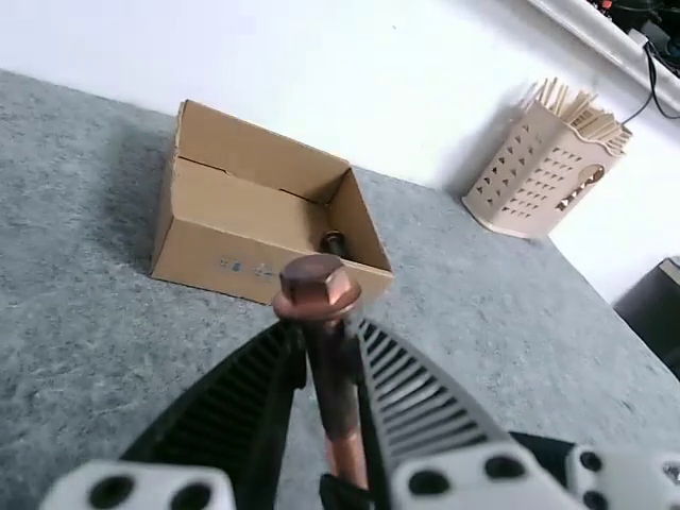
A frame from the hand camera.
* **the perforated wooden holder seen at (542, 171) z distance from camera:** 62 centimetres
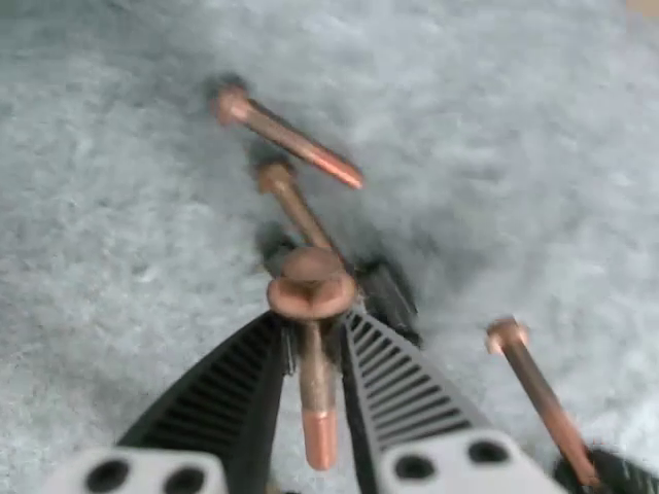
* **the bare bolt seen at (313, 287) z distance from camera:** 11 centimetres
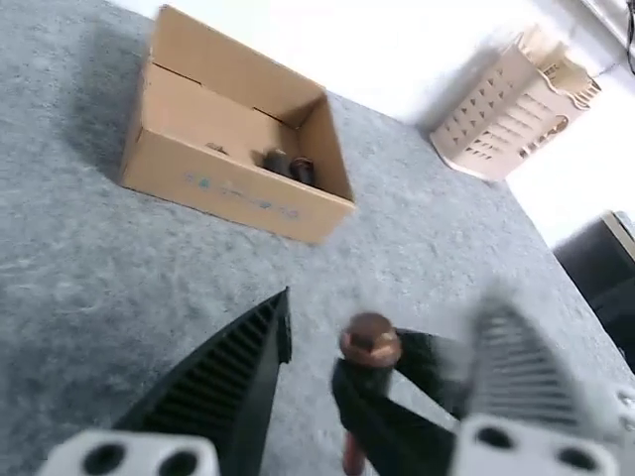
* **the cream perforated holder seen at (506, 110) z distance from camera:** 58 centimetres
